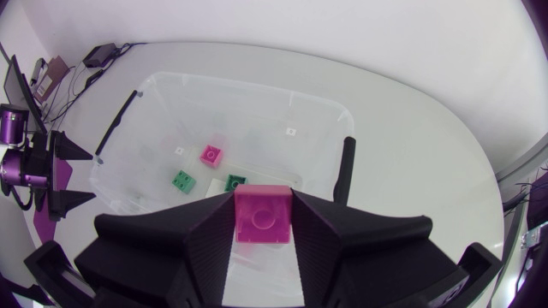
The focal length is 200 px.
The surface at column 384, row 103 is 0.00 m above the table.
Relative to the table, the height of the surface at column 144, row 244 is 0.29 m.
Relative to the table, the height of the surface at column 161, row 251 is 0.29 m.
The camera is 0.33 m above the table.
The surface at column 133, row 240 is 0.29 m above the table.
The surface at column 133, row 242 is 0.29 m above the table.
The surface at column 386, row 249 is 0.29 m above the table.
